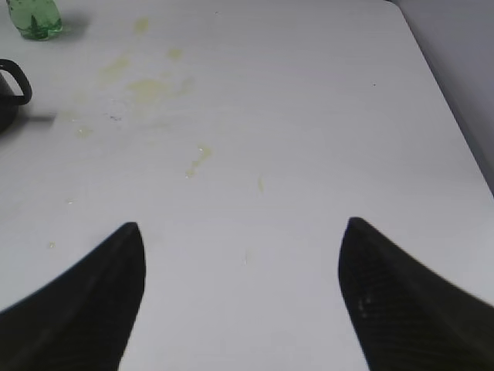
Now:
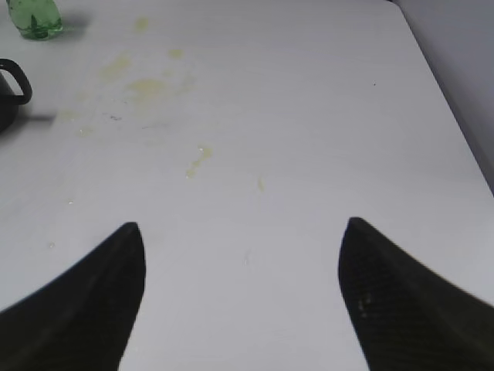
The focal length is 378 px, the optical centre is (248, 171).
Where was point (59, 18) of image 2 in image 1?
[58, 19]
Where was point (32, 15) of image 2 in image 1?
[32, 16]
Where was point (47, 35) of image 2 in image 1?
[47, 35]
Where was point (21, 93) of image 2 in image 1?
[21, 93]
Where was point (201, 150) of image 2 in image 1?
[201, 150]
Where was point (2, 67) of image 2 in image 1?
[2, 67]
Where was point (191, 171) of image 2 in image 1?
[191, 171]
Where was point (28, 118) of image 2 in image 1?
[28, 118]
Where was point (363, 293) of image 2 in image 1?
on the gripper
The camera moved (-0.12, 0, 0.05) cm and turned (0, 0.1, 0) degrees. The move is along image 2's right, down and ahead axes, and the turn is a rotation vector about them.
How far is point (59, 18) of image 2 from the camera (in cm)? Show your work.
Match in image 1: (58, 19)
Lens distortion: small
With the camera's turn undone = (58, 19) rotated by (0, -0.1, 0) degrees = (57, 19)
Parallax in x = 57 - 59 = -2 px, too small to triangulate
Depth ≈ 53.2 cm
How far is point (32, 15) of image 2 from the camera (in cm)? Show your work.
Match in image 1: (32, 16)
Lens distortion: small
With the camera's turn undone = (32, 16) rotated by (0, -0.1, 0) degrees = (31, 16)
Parallax in x = 31 - 32 = -1 px, too small to triangulate
Depth ≈ 49.9 cm
